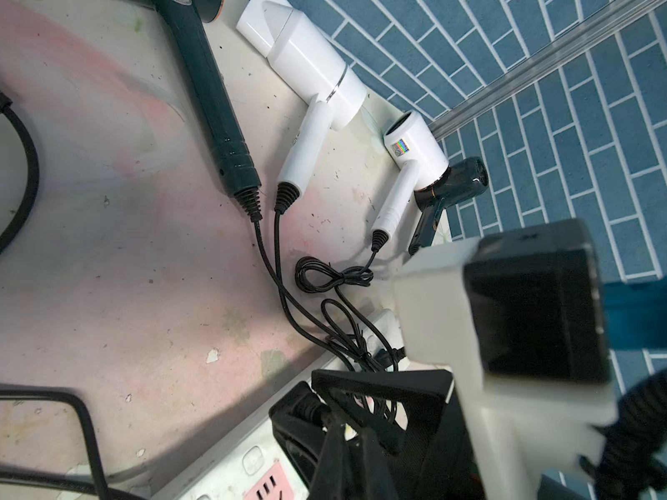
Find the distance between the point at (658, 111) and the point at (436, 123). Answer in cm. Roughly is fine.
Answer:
38
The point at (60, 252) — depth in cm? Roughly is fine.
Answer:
19
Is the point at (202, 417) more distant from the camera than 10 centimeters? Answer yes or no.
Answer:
Yes
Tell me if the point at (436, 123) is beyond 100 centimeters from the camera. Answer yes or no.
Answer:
No
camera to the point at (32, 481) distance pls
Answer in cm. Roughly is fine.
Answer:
15
